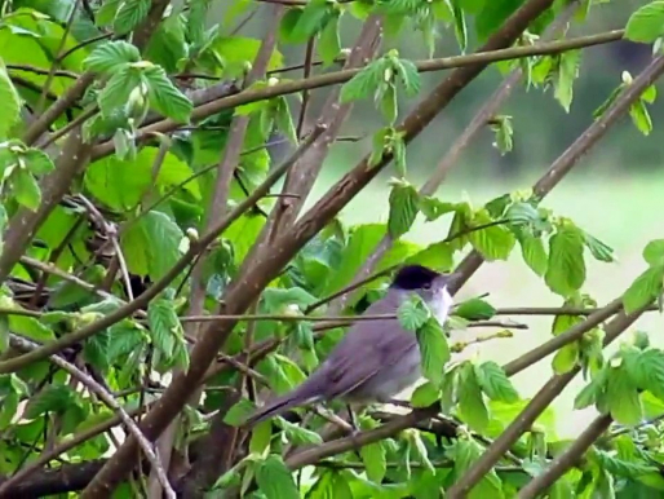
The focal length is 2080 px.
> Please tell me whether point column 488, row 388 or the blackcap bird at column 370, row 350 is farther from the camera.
The blackcap bird at column 370, row 350, it's more distant.
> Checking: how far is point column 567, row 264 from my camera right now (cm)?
It's about 87.3 centimetres away.
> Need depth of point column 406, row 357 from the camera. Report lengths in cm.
Roughly 128.4 centimetres.
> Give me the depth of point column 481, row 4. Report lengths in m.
I'd estimate 0.896 metres.
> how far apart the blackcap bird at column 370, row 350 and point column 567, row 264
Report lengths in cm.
My estimate is 38.7 centimetres.
